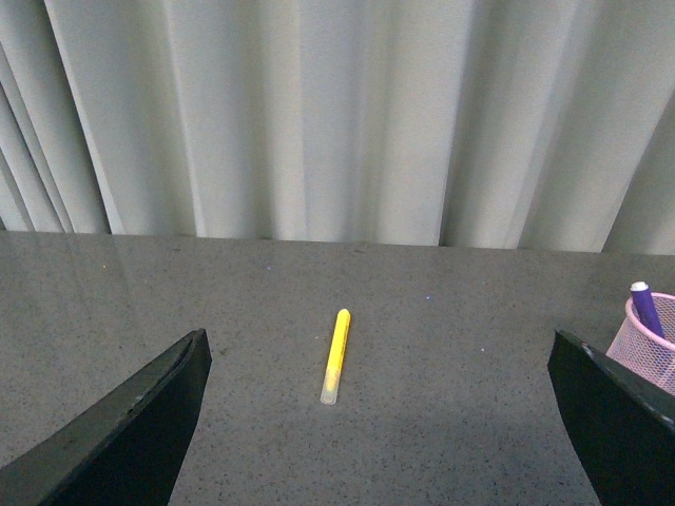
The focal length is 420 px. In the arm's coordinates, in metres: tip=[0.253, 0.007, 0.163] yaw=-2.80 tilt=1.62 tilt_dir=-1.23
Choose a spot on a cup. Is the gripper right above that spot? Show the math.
Cup: pixel (651, 354)
Where the gripper would land: below the picture
Gap right in the picture ≈ 0.282 m
Gap up in the picture ≈ 0.214 m
Picture right, in the arm's axes = (cos(yaw), sin(yaw)) = (cos(-2.80), sin(-2.80)) = (-0.942, -0.335)
Picture up, in the arm's axes = (-sin(yaw), cos(yaw)) = (0.335, -0.942)
Move = gap right × picture right + gap up × picture up = 0.282 × (-0.942, -0.335) + 0.214 × (0.335, -0.942) = (-0.194, -0.296) m
New position = tip + move = (0.253, 0.007) + (-0.194, -0.296) = (0.059, -0.289) m
Distance to move = √((-0.194)² + (-0.296)²) = 0.354 m
Lined up (within 0.02 m)? 0.354 ≥ 0.02, so no
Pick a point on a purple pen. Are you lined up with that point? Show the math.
Purple pen: pixel (644, 308)
Where the gripper would land: below the picture
Gap right in the picture ≈ 0.289 m
Gap up in the picture ≈ 0.250 m
Picture right, in the arm's axes = (cos(yaw), sin(yaw)) = (cos(-2.80), sin(-2.80)) = (-0.942, -0.335)
Picture up, in the arm's axes = (-sin(yaw), cos(yaw)) = (0.335, -0.942)
Move = gap right × picture right + gap up × picture up = 0.289 × (-0.942, -0.335) + 0.250 × (0.335, -0.942) = (-0.188, -0.332) m
New position = tip + move = (0.253, 0.007) + (-0.188, -0.332) = (0.065, -0.325) m
Distance to move = √((-0.188)² + (-0.332)²) = 0.382 m
Lined up (within 0.02 m)? 0.382 ≥ 0.02, so no
